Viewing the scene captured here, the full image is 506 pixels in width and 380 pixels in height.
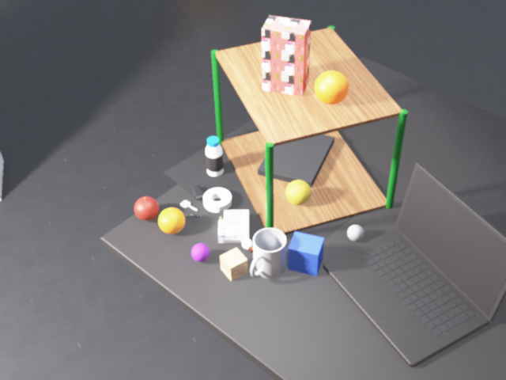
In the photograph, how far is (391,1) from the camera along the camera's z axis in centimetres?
390.6

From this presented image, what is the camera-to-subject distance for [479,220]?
1.465 metres

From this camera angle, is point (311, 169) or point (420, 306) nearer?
point (420, 306)

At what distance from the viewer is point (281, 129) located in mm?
1544

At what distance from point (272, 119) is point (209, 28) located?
229.2 cm

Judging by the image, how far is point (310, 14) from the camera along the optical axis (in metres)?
3.818

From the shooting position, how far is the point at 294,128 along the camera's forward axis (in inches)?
60.84

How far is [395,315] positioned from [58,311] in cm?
130.5

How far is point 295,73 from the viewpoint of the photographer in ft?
5.231

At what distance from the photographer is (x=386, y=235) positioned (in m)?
1.694

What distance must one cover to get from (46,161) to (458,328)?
2.010 meters

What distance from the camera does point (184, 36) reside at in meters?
3.684

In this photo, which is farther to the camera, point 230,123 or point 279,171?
point 230,123

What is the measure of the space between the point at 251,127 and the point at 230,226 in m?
0.426

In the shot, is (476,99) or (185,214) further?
(476,99)

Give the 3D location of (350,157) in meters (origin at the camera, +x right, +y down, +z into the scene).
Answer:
(0.263, -0.086, 1.908)

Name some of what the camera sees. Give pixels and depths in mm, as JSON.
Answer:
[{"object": "mug", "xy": [269, 260], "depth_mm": 1575}, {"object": "box", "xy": [233, 226], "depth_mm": 1703}]

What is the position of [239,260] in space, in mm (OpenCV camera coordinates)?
(-30, 160, 1601)
